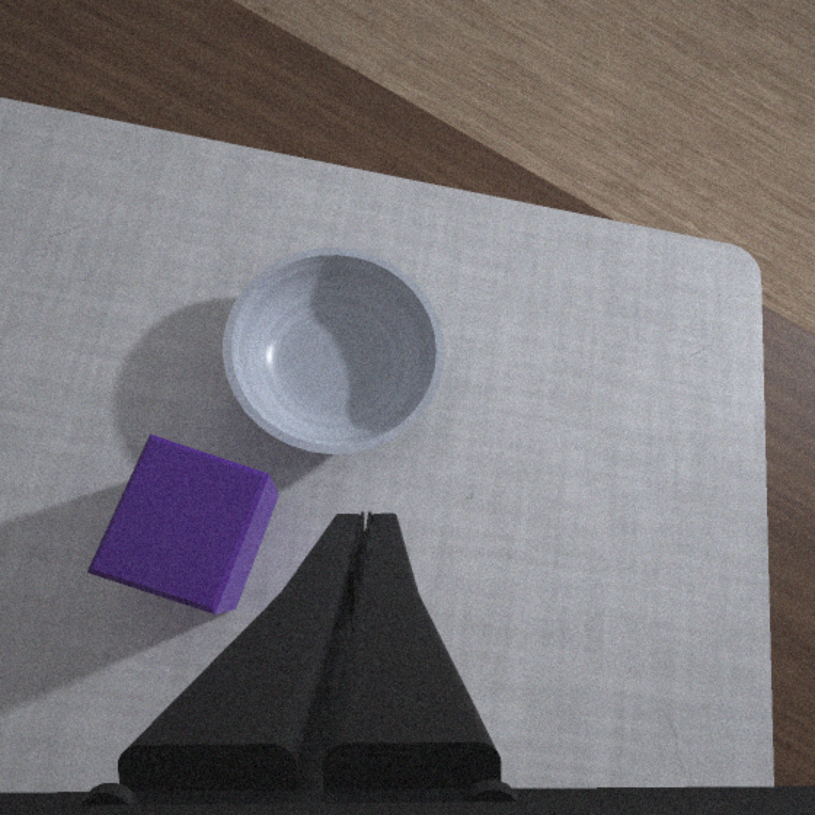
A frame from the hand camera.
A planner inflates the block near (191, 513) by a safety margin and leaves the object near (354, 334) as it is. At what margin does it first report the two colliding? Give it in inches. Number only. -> 0.6
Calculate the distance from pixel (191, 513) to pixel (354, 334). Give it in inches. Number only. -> 3.8
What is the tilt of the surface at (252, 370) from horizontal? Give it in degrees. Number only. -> 53
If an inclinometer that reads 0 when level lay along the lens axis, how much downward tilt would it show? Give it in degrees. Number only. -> 73
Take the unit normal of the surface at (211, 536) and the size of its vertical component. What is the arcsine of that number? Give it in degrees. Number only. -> 90
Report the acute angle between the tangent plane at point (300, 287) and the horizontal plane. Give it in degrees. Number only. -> 53
